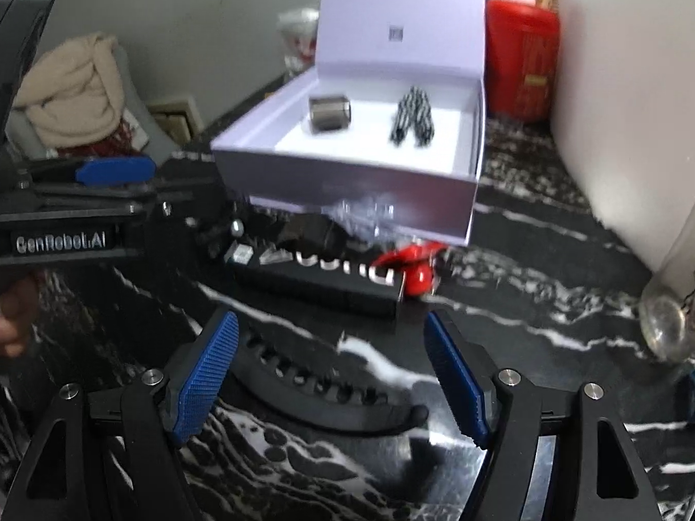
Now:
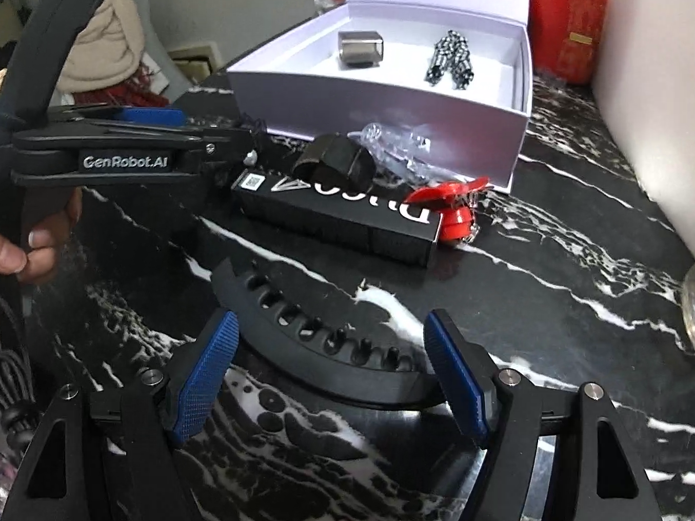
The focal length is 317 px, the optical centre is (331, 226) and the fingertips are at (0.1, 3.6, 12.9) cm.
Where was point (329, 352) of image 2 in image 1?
[319, 394]
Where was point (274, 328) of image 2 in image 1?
[272, 378]
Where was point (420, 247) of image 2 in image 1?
[388, 303]
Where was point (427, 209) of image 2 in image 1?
[392, 269]
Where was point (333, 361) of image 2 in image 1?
[323, 400]
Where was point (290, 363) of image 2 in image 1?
[287, 405]
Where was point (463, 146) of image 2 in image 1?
[423, 209]
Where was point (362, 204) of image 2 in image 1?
[337, 273]
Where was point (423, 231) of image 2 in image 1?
[389, 291]
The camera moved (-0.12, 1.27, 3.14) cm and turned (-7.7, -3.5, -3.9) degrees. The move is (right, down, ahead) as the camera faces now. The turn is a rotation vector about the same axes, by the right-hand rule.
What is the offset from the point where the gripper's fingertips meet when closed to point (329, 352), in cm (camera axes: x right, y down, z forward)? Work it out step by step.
Same point in image 1: (319, 394)
Lens distortion: too large to triangulate
Depth ≈ 12.5 cm
Right of the camera ≈ -0.1 cm
Down from the camera ≈ 5.2 cm
Offset = (right, down, depth) - fingertips = (-0.1, 5.2, 12.5) - (0.1, 3.6, 12.9) = (-0.2, 1.6, -0.4) cm
Is that point where the fingertips would close? maybe
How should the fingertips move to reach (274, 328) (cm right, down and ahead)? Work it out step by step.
Same point in image 1: (272, 378)
Lens distortion: too large to triangulate
Depth ≈ 13.0 cm
Right of the camera ≈ -2.5 cm
Down from the camera ≈ 4.4 cm
Offset = (right, down, depth) - fingertips = (-2.5, 4.4, 13.0) - (0.1, 3.6, 12.9) = (-2.6, 0.8, 0.1) cm
Is that point where the fingertips would close? maybe
